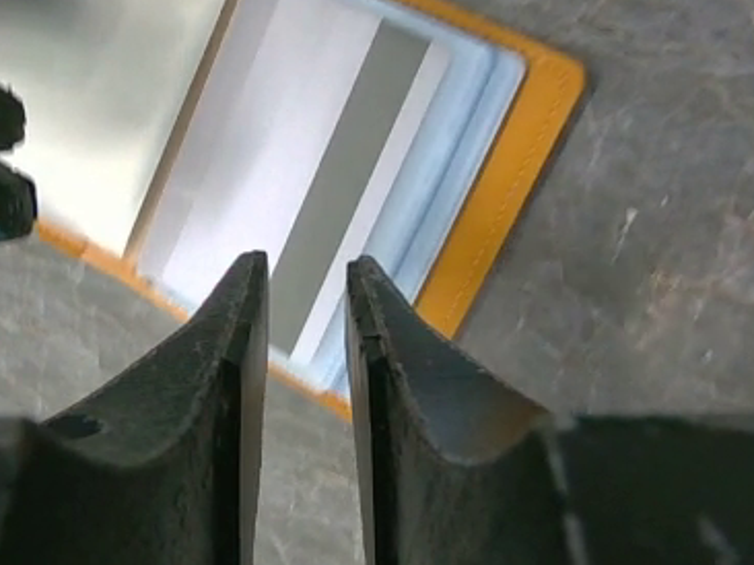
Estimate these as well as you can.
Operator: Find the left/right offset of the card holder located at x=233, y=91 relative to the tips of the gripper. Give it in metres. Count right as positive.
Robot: -0.018
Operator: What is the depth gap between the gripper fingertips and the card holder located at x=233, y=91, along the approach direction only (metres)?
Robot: 0.067
